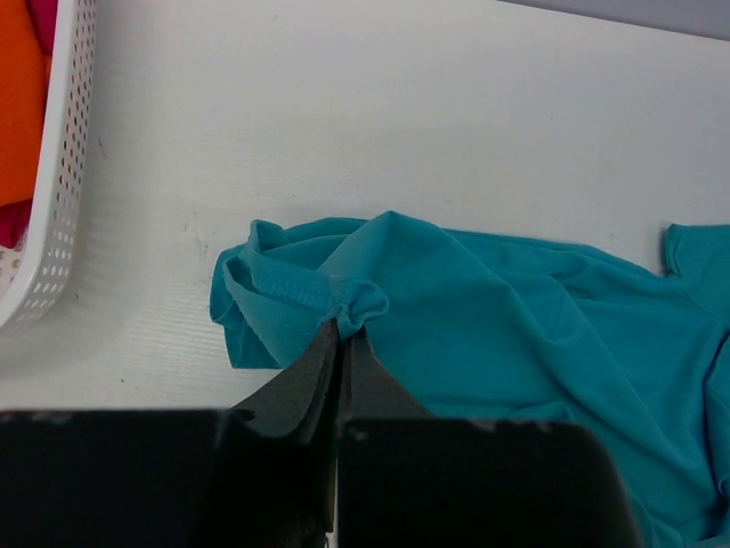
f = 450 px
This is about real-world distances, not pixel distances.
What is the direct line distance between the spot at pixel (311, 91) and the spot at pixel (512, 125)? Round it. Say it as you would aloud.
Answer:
eighteen centimetres
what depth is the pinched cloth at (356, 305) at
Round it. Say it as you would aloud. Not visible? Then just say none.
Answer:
fifteen centimetres
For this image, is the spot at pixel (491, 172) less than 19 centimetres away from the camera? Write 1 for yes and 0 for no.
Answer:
0
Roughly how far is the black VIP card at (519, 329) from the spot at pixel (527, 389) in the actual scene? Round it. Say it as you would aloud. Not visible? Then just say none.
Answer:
none
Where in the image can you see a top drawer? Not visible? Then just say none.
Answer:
none
